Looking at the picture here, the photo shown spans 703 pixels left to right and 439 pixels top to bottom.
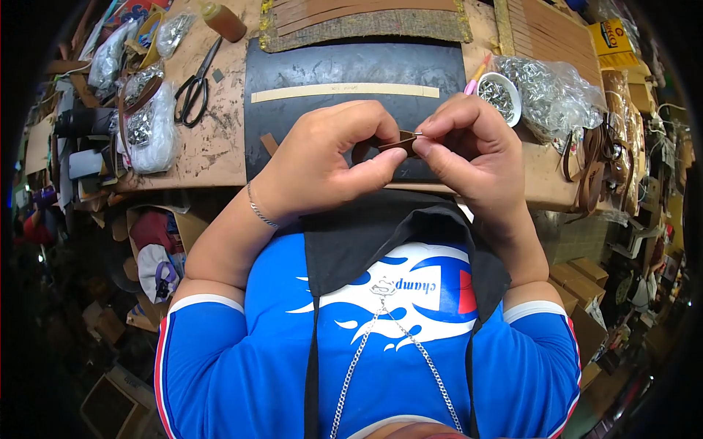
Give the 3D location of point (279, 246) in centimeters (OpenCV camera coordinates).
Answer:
(-7.7, 3.0, 21.3)

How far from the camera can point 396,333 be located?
0.546 feet

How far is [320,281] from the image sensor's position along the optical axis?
0.18 meters

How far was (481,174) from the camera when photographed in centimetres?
14.6

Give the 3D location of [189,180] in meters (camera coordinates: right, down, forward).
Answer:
(-0.358, -0.078, 0.379)

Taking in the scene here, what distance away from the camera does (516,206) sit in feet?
0.50

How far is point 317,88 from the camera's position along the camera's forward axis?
326 mm

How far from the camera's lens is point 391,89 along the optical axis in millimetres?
326

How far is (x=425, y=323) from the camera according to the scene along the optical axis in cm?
16.5

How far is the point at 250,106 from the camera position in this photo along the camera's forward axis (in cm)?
32.9

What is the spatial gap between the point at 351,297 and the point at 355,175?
0.322ft

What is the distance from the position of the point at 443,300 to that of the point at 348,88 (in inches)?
13.11

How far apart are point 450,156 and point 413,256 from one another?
0.311 ft

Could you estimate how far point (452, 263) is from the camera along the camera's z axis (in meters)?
0.20

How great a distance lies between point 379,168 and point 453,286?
0.12 meters

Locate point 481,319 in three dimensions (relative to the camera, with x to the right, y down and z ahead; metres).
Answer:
(0.105, 0.088, 0.157)

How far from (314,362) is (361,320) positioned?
0.171 feet

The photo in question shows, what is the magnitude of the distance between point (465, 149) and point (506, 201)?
56 millimetres
